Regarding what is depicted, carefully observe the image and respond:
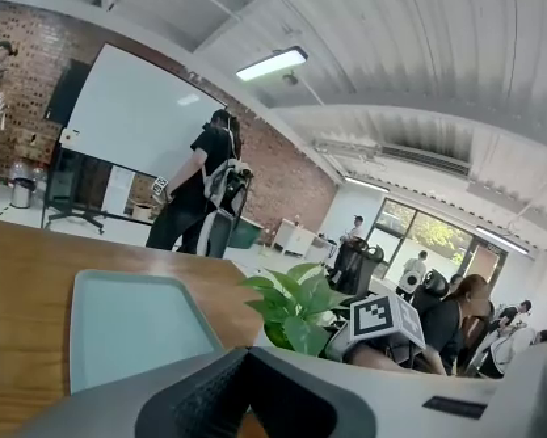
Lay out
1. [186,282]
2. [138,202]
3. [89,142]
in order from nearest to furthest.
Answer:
1. [186,282]
2. [89,142]
3. [138,202]

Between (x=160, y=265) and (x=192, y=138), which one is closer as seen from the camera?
(x=160, y=265)

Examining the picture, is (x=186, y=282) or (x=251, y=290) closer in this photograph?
(x=186, y=282)

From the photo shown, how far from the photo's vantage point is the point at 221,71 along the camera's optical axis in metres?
3.03

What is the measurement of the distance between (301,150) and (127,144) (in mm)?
4154

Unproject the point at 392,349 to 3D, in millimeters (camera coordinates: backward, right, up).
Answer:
(-203, 156, -159)

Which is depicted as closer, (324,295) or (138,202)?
(324,295)

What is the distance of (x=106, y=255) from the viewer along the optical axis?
0.39 meters

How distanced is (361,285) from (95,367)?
7.417ft

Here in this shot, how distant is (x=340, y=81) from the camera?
8.613ft

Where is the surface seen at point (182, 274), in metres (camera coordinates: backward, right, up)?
(-0.505, -0.253, -0.154)

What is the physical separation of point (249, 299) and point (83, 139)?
1.88 meters

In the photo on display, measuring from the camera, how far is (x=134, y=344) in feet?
0.74

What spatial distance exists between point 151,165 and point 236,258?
6.671 feet

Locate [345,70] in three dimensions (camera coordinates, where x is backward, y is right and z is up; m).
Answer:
(-2.338, 0.983, 1.989)

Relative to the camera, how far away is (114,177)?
6.911 ft

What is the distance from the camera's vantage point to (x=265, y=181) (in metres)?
4.55

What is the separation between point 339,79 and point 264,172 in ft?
7.84

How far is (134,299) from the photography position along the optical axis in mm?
314

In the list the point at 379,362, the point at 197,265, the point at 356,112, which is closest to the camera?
the point at 379,362

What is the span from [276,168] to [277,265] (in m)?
2.23

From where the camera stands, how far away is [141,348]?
0.23m

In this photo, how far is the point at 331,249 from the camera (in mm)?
5718
